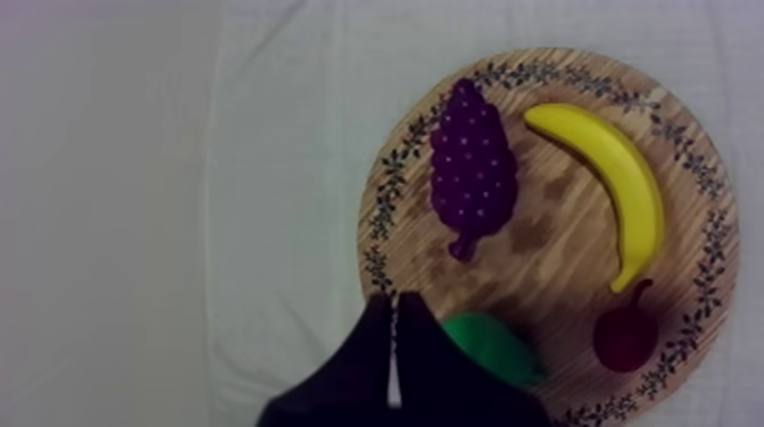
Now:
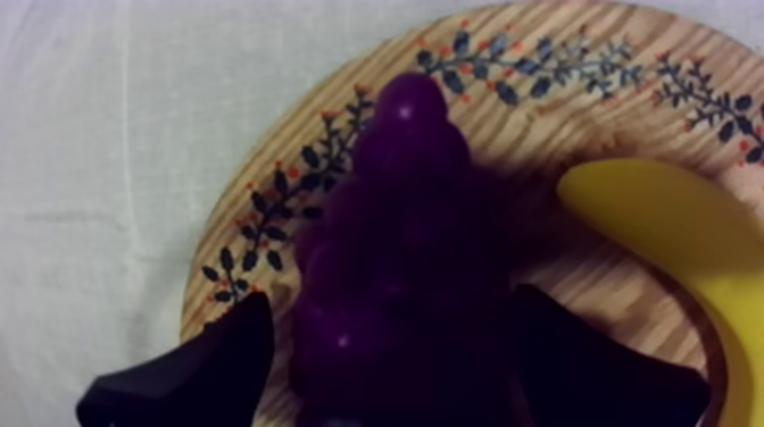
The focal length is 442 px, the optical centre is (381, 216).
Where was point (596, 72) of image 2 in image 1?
[540, 74]
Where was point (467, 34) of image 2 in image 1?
[493, 64]
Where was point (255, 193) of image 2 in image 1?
[410, 125]
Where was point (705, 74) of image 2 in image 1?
[587, 71]
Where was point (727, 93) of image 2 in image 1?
[598, 77]
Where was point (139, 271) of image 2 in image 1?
[340, 172]
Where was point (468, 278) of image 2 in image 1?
[487, 141]
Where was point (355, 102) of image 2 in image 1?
[451, 90]
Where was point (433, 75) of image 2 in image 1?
[480, 79]
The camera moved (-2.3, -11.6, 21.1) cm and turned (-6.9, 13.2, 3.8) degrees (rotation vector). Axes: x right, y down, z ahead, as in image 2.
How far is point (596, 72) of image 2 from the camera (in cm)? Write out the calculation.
In image 1: (540, 74)
Lens distortion: too large to triangulate
Depth ≈ 11.8 cm
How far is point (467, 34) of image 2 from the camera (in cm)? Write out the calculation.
In image 1: (493, 64)
Lens distortion: too large to triangulate
Depth ≈ 12.6 cm
